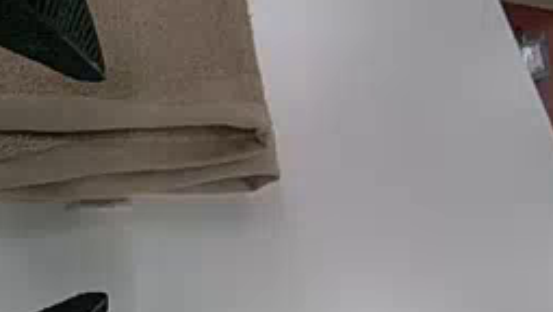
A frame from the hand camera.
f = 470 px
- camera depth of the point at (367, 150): 35.7 cm
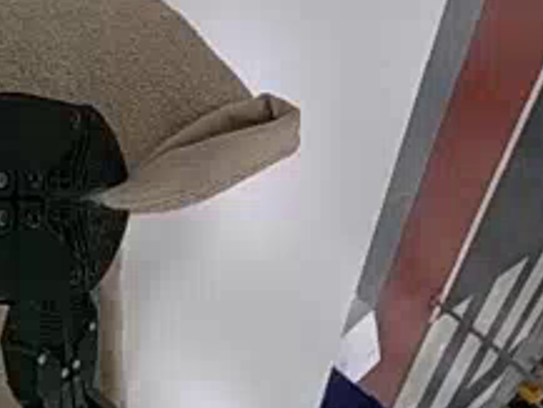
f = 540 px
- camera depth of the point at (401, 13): 50.6 cm
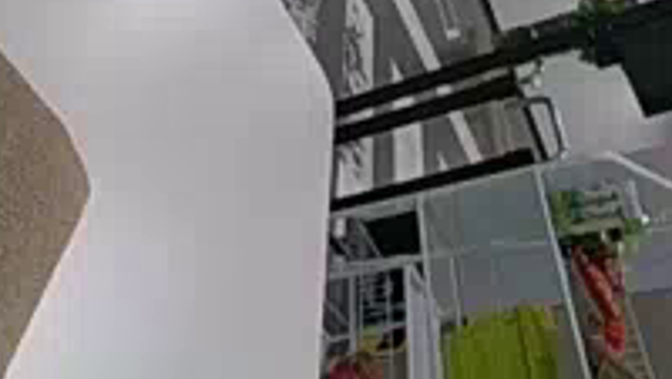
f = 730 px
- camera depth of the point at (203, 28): 56.7 cm
